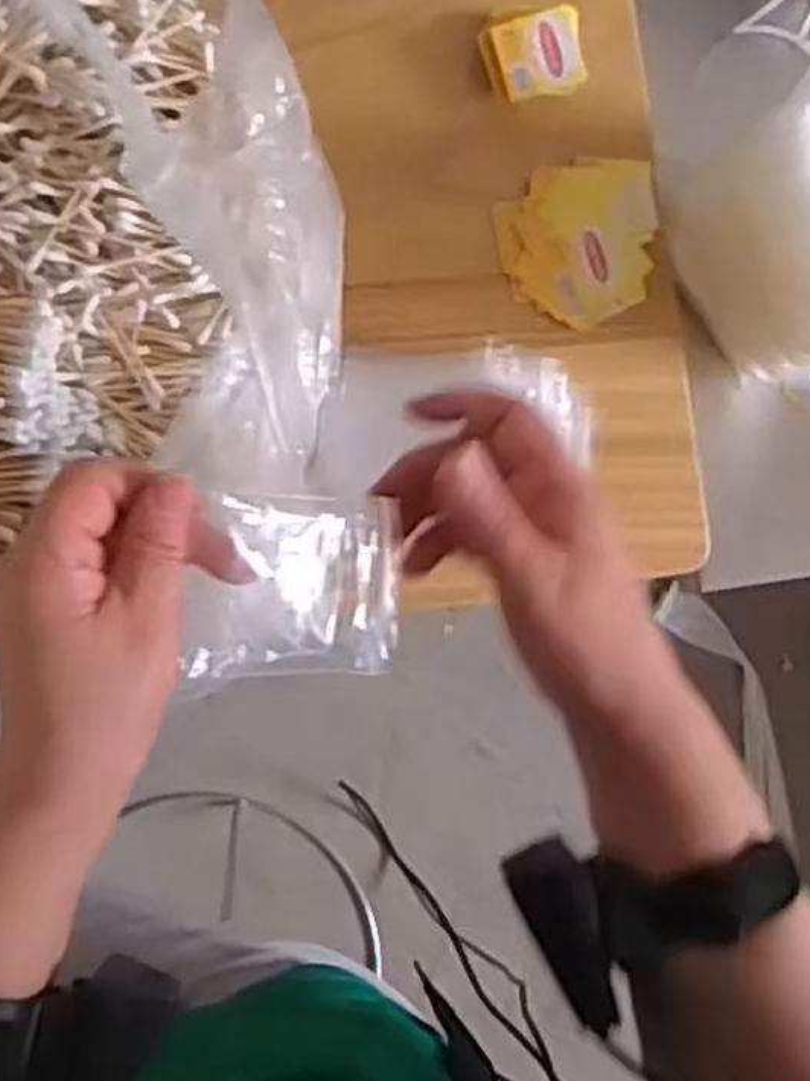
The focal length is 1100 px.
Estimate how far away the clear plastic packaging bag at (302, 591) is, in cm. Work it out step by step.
Opposite edges: (186, 591), (397, 591)
True size ≈ 7.7 cm
Size in pixels = 397 − 186 = 211 px
Distance = focal length × true size / size in pixels = 1100 × 7.7 / 211 = 40.1 cm
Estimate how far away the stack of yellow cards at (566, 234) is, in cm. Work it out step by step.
Opposite edges: (578, 159), (578, 330)
True size ≈ 9.5 cm
Size in pixels = 330 − 159 = 171 px
Distance = focal length × true size / size in pixels = 1100 × 9.5 / 171 = 61.1 cm
